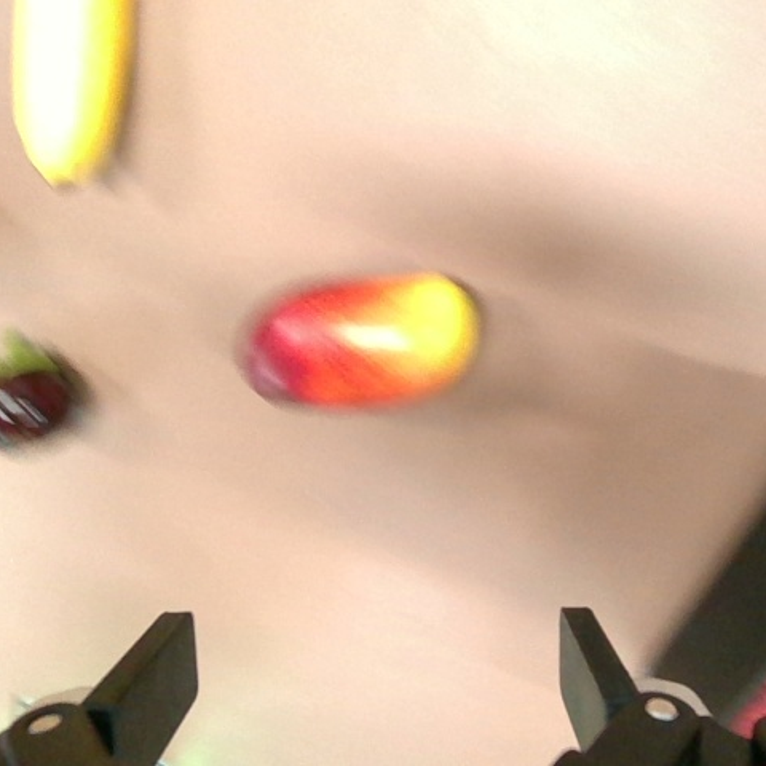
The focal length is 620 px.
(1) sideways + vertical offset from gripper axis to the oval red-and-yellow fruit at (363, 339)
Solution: 1.6 cm to the left; 7.5 cm up
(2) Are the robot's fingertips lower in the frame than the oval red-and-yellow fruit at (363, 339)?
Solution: yes
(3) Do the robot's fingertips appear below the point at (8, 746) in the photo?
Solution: no
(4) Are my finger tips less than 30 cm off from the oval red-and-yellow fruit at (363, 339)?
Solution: yes
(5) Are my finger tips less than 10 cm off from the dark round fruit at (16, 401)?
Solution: no
